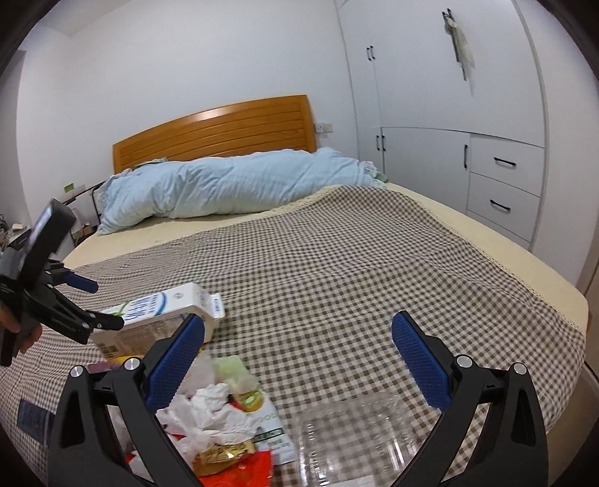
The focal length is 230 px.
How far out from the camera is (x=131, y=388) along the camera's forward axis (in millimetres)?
50

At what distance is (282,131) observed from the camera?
173.0cm

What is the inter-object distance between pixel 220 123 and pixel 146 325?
1.790 meters

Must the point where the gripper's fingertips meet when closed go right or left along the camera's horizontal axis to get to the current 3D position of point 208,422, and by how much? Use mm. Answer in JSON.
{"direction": "left", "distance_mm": 85}

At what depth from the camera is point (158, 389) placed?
0.199 ft

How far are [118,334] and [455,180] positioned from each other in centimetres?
144.3

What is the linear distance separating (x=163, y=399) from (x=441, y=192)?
1.452 meters

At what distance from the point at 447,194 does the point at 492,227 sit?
1.153ft

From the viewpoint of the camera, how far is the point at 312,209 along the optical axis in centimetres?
76.4

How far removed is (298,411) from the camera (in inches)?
8.39

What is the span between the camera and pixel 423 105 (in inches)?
40.58

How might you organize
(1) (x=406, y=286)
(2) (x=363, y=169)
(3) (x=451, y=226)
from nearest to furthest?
(1) (x=406, y=286)
(3) (x=451, y=226)
(2) (x=363, y=169)

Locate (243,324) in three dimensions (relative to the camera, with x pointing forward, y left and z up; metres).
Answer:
(0.348, 0.088, -0.123)

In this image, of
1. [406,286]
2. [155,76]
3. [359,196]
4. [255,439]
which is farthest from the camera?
[155,76]

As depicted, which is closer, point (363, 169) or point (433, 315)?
point (433, 315)

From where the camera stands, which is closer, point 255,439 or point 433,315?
point 255,439

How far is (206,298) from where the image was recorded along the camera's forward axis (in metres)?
0.331

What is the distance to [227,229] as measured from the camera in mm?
725

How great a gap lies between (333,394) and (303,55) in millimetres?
2286

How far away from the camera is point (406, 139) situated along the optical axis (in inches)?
51.54

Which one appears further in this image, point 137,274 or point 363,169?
point 363,169

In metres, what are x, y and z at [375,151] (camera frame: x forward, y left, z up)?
(1.739, -0.650, 0.803)

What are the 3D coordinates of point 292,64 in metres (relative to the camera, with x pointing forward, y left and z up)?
(1.553, 0.051, 1.599)

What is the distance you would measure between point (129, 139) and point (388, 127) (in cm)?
212.5

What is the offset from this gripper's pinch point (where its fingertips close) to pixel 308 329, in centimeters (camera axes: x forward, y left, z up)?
(19.3, -1.4, -8.2)

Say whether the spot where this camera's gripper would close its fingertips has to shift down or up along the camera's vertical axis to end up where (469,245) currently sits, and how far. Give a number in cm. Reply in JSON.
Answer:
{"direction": "up", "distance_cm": 4.3}

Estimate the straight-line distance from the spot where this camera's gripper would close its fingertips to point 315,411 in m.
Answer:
0.168
